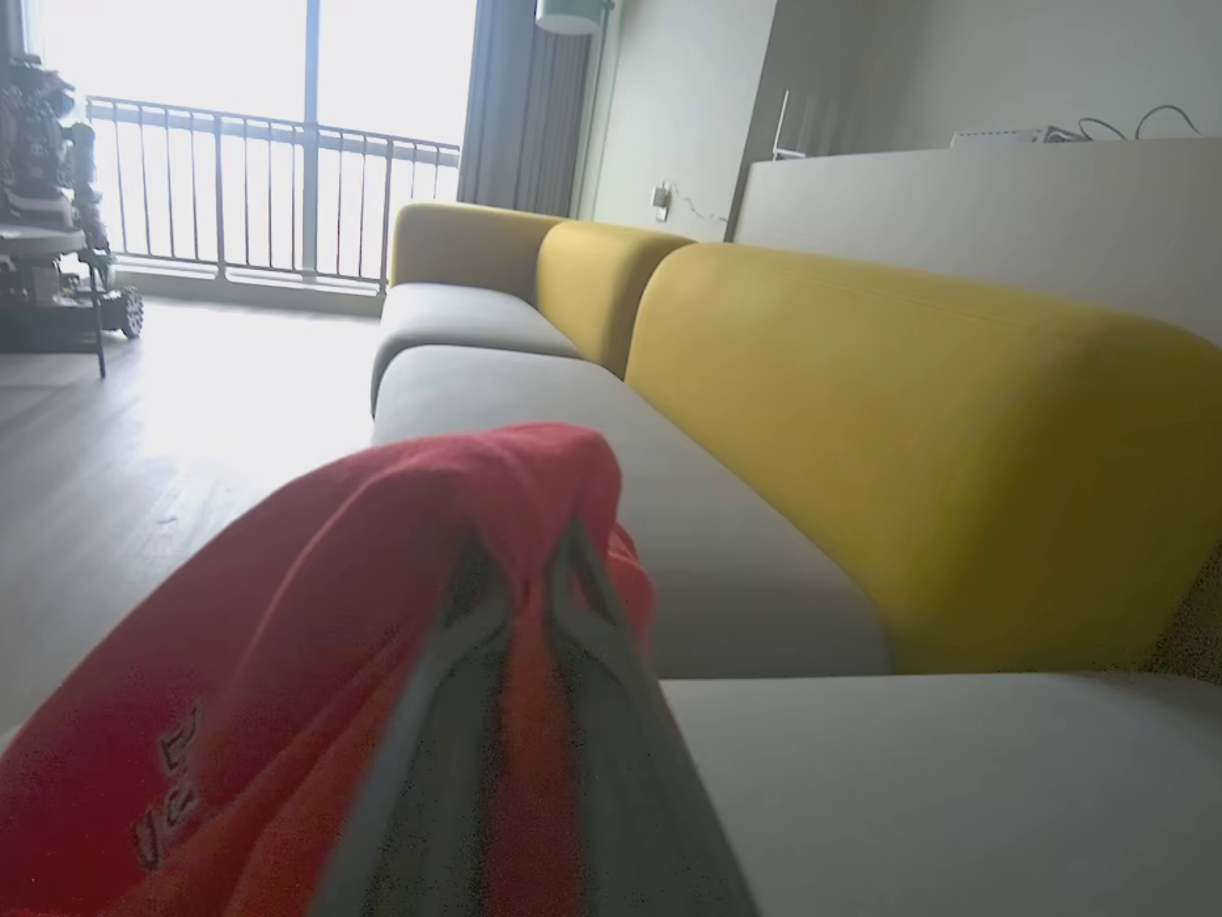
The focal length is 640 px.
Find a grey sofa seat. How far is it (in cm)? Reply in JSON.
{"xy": [764, 613], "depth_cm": 66.6}
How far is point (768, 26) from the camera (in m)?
1.589
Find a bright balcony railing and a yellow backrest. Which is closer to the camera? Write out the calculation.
Bright balcony railing: pixel (240, 191), depth: about 324.8 cm
Yellow backrest: pixel (990, 434), depth: about 63.1 cm
Depths: 63.1 < 324.8
Closer: yellow backrest
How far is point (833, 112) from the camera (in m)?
1.641
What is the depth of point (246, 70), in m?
3.070
